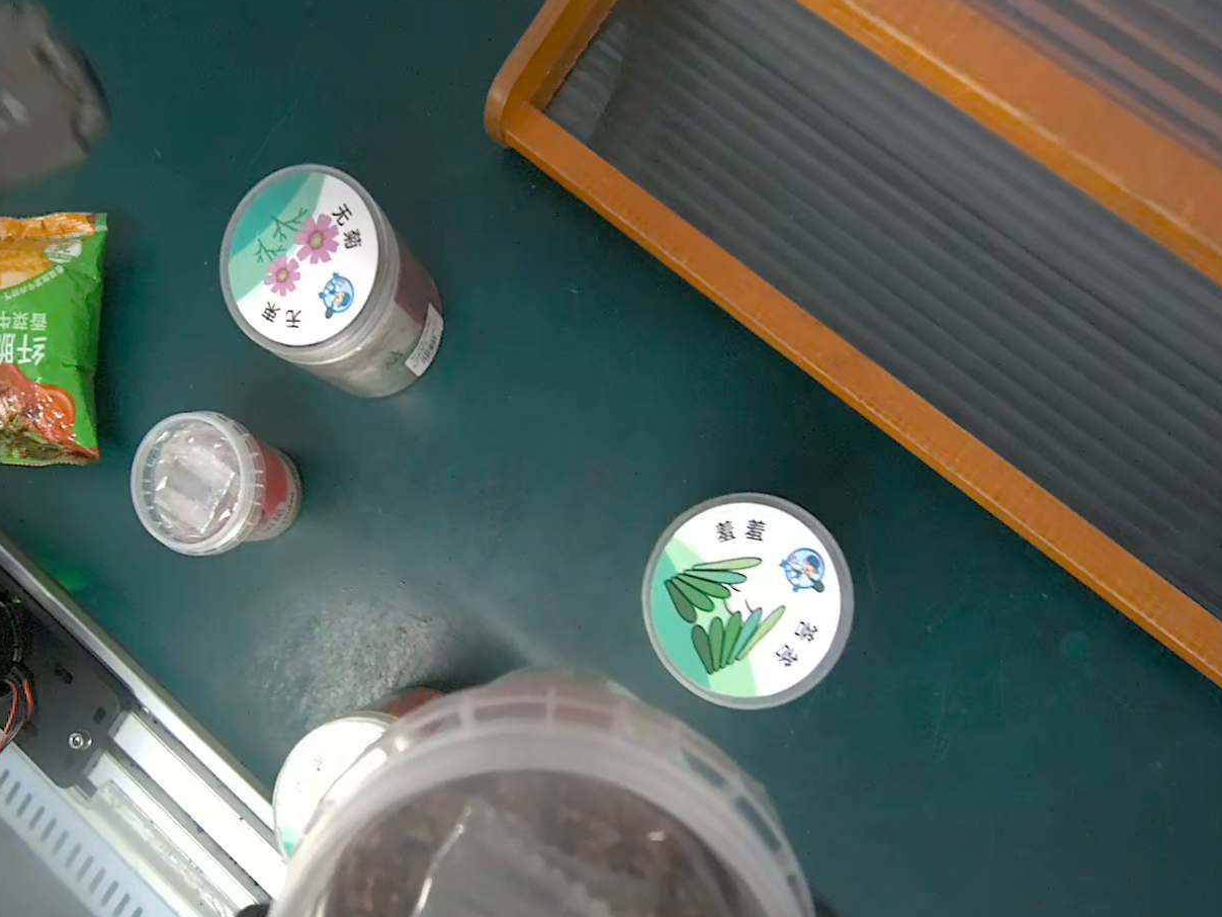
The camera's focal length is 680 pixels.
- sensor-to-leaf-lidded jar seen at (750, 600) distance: 28 cm.
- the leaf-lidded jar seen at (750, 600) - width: 8 cm.
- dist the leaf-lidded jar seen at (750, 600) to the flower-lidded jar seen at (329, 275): 23 cm.
